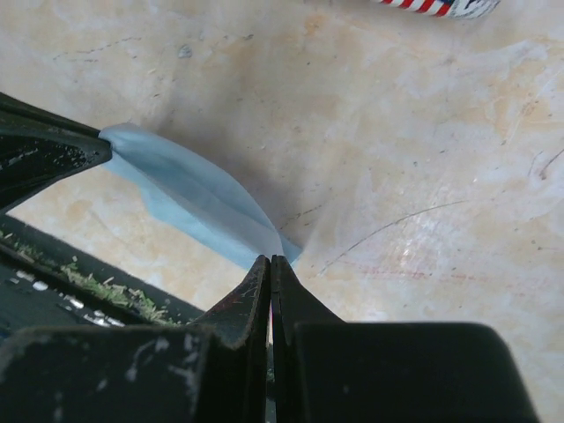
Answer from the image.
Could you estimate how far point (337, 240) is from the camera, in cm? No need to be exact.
23 centimeters

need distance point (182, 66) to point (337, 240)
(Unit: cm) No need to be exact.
15 centimeters

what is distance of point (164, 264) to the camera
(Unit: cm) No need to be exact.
26 centimeters

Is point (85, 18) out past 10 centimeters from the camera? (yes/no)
Yes

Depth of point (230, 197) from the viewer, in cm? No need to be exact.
18 centimeters

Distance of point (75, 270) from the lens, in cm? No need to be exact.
29 centimeters

